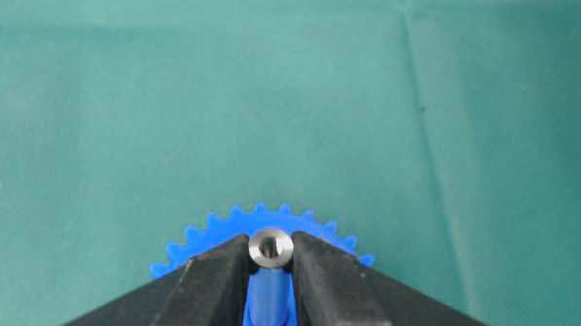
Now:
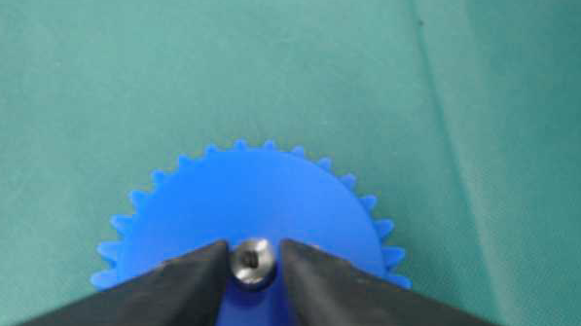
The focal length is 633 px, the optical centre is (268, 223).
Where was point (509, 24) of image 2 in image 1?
[499, 113]
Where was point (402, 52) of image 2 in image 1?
[405, 133]
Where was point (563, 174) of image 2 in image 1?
[542, 247]
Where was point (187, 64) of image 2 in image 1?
[219, 136]
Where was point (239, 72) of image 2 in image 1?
[264, 145]
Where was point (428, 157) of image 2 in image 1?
[425, 227]
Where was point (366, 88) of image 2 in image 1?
[373, 164]
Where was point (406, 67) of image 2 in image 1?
[408, 147]
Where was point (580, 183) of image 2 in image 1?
[556, 256]
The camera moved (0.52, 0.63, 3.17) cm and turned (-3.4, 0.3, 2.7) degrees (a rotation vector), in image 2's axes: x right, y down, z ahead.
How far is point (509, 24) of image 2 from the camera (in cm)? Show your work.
Same point in image 1: (499, 113)
Lens distortion: small
With the camera's turn undone = (499, 113) rotated by (3.4, -0.3, -2.7) degrees = (492, 63)
Shift in y = 63 - 24 = 39 px
Pixels from centre = 63 - 223 = -160 px
Depth = (focal length * move down - pixels from centre * move ahead) / shift = (633 * 0.63 - (-160) * 3.17) / 39 = (398.79 - (-507.2)) / 39 = 905.99 / 39 = 23.2 cm
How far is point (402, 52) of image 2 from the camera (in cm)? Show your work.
Same point in image 1: (405, 133)
Lens distortion: small
With the camera's turn undone = (405, 133) rotated by (3.4, -0.3, -2.7) degrees = (398, 88)
Shift in y = 88 - 52 = 36 px
Pixels from centre = 88 - 223 = -135 px
Depth = (focal length * move down - pixels from centre * move ahead) / shift = (633 * 0.63 - (-135) * 3.17) / 36 = (398.79 - (-427.95)) / 36 = 826.74 / 36 = 23.0 cm
